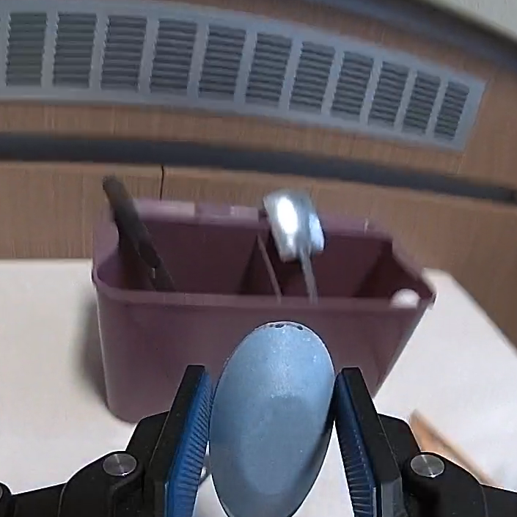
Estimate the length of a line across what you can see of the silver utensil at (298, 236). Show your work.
True size ≈ 6.6 cm
Endpoints: (281, 190), (317, 287)
Size in pixels = √((317 - 281)² + (287 - 190)²) = 103 px
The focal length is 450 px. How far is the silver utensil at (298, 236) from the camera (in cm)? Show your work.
Depth = focal length · true size / size in pixels = 450 · 6.6 / 103 = 28.8 cm
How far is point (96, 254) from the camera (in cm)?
21.5
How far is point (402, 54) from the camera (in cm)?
35.1
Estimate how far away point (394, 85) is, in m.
0.364
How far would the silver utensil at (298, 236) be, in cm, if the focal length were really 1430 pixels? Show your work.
Depth = focal length · true size / size in pixels = 1430 · 6.6 / 103 = 91.6 cm
